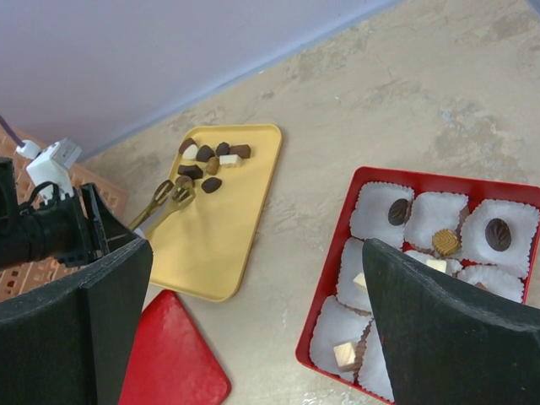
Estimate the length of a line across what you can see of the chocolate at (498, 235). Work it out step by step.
Physical size ≈ 3.6 cm
Edge pixels: (498, 218), (498, 251)
Size in pixels = 251 − 218 = 33 px
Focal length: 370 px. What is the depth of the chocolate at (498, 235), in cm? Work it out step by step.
Depth = focal length × physical size ÷ size in pixels = 370 × 3.6 ÷ 33 = 40.4 cm
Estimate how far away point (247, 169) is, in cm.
62.3
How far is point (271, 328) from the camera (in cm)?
49.5
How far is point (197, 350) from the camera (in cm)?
53.0
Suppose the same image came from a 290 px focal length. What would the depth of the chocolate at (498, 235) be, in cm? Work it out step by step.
Depth = focal length × physical size ÷ size in pixels = 290 × 3.6 ÷ 33 = 31.6 cm
